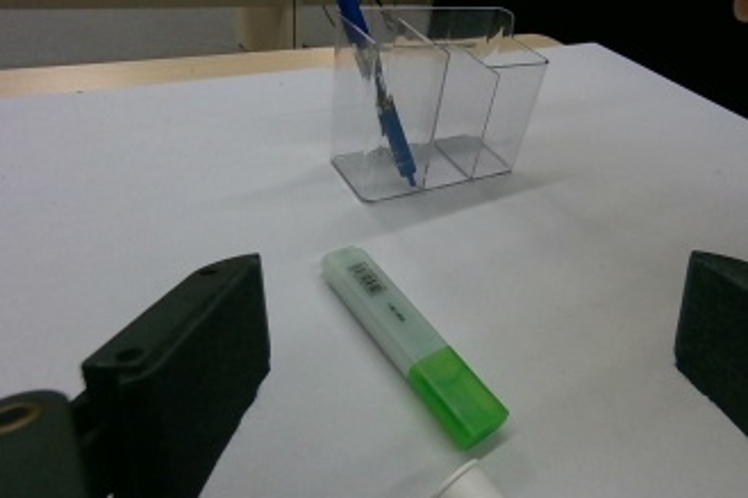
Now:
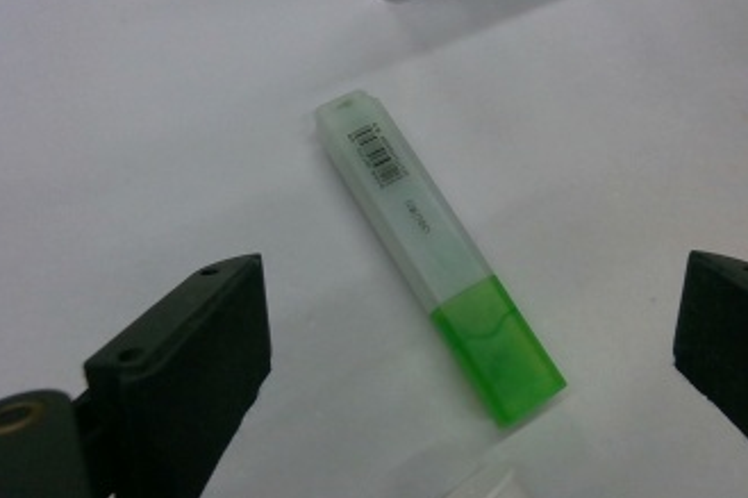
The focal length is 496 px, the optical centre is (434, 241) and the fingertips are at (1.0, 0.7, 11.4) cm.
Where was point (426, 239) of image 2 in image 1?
[402, 324]
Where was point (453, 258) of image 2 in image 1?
[421, 335]
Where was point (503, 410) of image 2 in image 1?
[465, 430]
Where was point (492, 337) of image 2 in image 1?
[453, 383]
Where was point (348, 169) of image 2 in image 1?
[346, 287]
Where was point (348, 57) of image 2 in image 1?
[340, 233]
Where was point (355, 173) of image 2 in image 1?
[352, 289]
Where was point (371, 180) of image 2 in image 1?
[363, 292]
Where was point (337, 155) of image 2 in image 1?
[338, 280]
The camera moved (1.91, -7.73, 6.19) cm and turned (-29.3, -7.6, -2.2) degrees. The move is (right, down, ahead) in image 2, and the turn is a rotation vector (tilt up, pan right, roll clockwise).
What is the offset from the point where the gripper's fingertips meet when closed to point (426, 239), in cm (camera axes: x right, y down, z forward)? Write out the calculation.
Same point in image 1: (402, 324)
Lens distortion: small
Corrected for the turn = (402, 324) rotated by (29.3, 7.6, 2.2) degrees = (471, 62)
Disparity in y = 62 - 239 = -177 px
Pixels from centre = 62 - 241 = -179 px
Depth = (focal length · move down - pixels from centre · move ahead) / disparity = (496 · (-7.73) - (-179) · 6.19) / (-177) = (-3834.08 - (-1108.01)) / (-177) = -2726.07 / (-177) = 15.4 cm
Right of the camera = (x - centre x) · depth / focal length = (426 - 434) · 15.4 / 496 = -0.2 cm
Down from the camera = (y - centre y) · depth / focal length = (239 - 241) · 15.4 / 496 = -0.1 cm
Offset = (right, down, depth) - fingertips = (-0.2, -0.1, 15.4) - (1.0, 0.7, 11.4) = (-1.2, -0.8, 4.0) cm
If I closed now, would that point be between the fingertips? no
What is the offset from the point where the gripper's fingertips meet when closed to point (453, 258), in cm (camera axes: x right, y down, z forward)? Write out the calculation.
Same point in image 1: (421, 335)
Lens distortion: small
Corrected for the turn = (421, 335) rotated by (29.3, 7.6, 2.2) degrees = (491, 75)
Disparity in y = 75 - 258 = -183 px
Pixels from centre = 75 - 241 = -166 px
Depth = (focal length · move down - pixels from centre · move ahead) / disparity = (496 · (-7.73) - (-166) · 6.19) / (-183) = (-3834.08 - (-1027.54)) / (-183) = -2806.54 / (-183) = 15.3 cm
Right of the camera = (x - centre x) · depth / focal length = (453 - 434) · 15.3 / 496 = 0.6 cm
Down from the camera = (y - centre y) · depth / focal length = (258 - 241) · 15.3 / 496 = 0.5 cm
Offset = (right, down, depth) - fingertips = (0.6, 0.5, 15.3) - (1.0, 0.7, 11.4) = (-0.4, -0.2, 3.9) cm
If I closed now, would that point be between the fingertips? no
